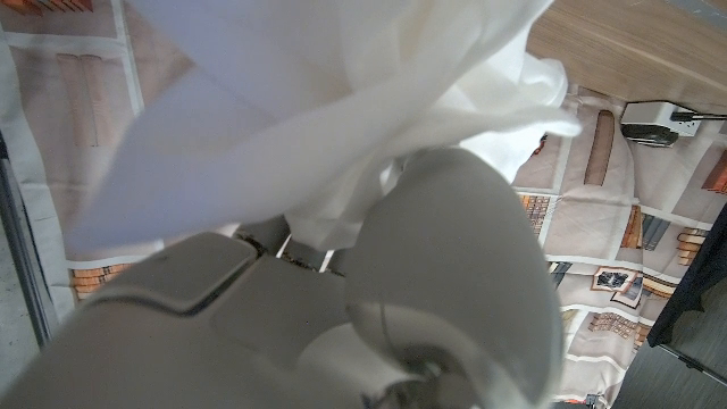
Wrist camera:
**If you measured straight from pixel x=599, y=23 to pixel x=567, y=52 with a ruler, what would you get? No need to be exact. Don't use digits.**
One hundred three millimetres.

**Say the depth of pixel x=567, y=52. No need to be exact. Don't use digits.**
Four hundred thirty-two millimetres.

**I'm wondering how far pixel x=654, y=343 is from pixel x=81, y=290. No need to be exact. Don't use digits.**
Two thousand four hundred sixty-five millimetres.

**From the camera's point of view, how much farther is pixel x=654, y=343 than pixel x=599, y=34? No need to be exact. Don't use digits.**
One thousand seventy-eight millimetres.

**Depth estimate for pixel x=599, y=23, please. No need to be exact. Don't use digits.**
Three hundred thirty-seven millimetres.

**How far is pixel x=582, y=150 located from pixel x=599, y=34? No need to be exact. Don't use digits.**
Three hundred four millimetres.

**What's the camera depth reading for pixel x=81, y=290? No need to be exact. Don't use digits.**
Five hundred twelve millimetres.

